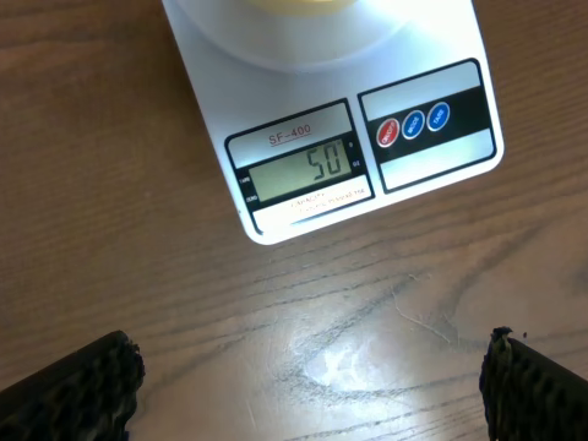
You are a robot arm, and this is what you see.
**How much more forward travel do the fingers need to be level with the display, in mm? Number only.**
131

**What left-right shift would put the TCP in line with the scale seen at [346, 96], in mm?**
16 to the right

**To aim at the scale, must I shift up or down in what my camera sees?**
up

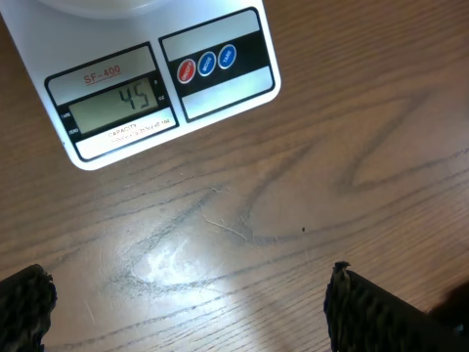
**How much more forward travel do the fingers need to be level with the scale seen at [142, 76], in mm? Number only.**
133

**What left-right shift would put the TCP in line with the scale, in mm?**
31 to the left

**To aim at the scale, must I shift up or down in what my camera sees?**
up

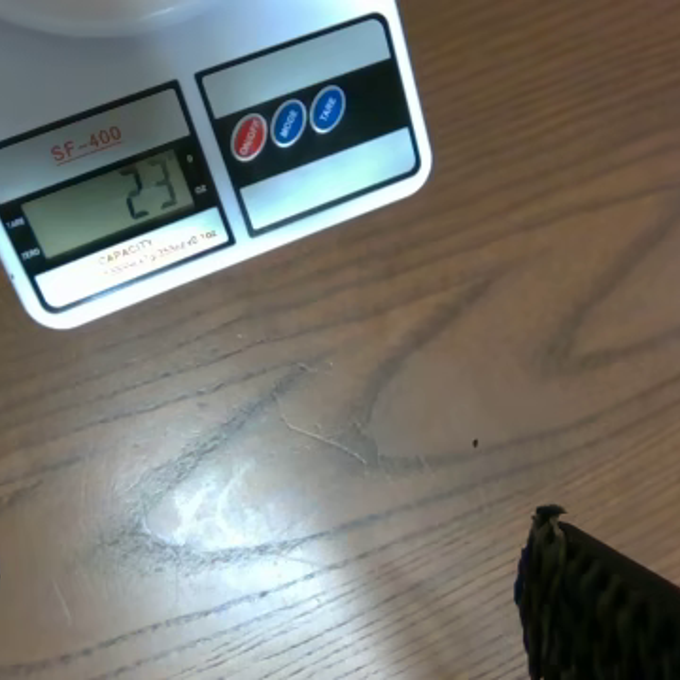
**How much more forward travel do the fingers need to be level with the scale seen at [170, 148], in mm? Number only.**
134

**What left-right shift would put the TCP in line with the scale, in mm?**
29 to the left

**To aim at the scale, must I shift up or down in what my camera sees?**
up

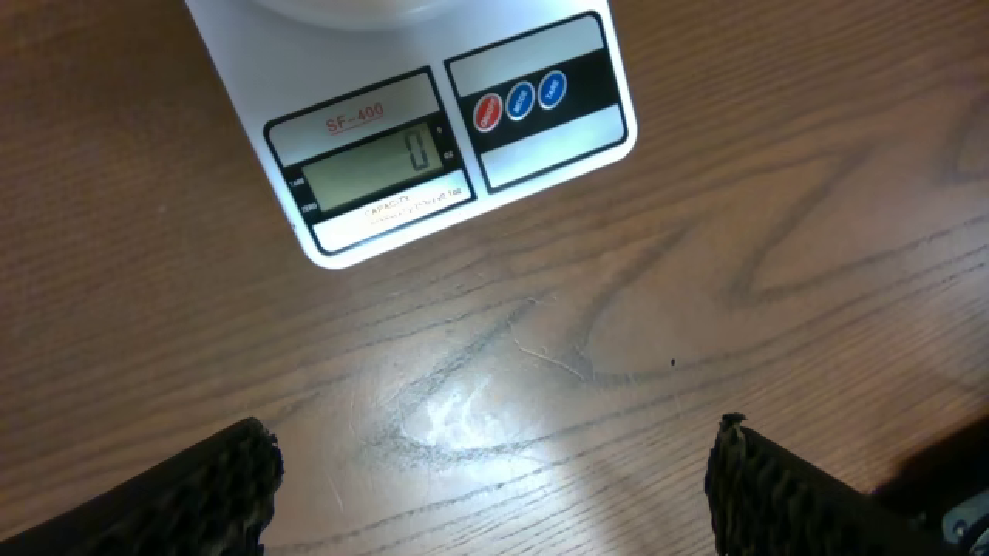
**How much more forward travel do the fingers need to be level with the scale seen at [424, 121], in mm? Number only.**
134

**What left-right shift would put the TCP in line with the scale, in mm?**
29 to the left

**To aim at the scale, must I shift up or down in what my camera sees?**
up

